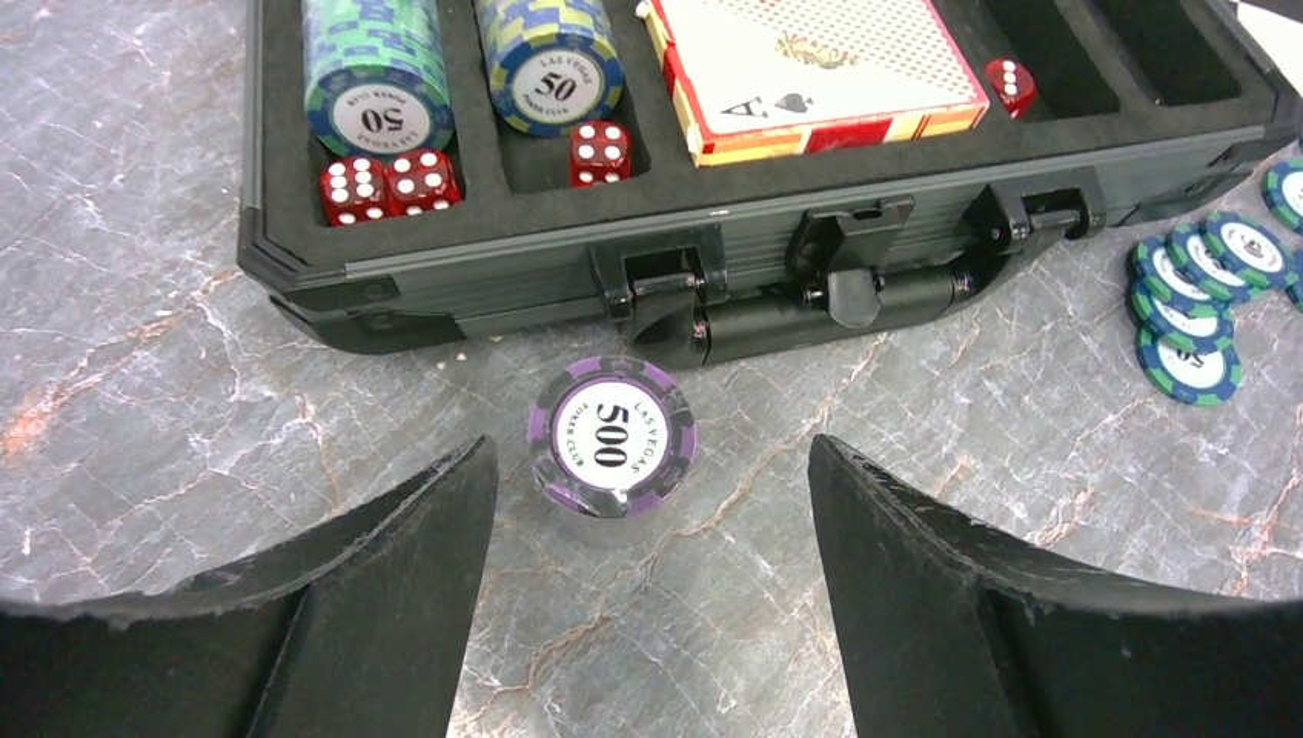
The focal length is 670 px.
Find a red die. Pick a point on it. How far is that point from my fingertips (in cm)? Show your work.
Where the fingertips would meet: at (653, 454), depth ≈ 14.9 cm
Red die: at (600, 139), depth ≈ 19.4 cm
Ahead = object depth − fingertip depth = 19.4 − 14.9 = 4.5 cm
Right of the fingertips ≈ -1.6 cm
Down from the fingertips ≈ -8.6 cm
Straight-line distance = √(ahead² + right² + down²) = √(4.5² + (-1.6)² + (-8.6)²) = 9.8 cm
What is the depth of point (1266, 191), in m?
0.288
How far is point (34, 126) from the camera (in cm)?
24.6
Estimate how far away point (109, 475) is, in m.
0.205
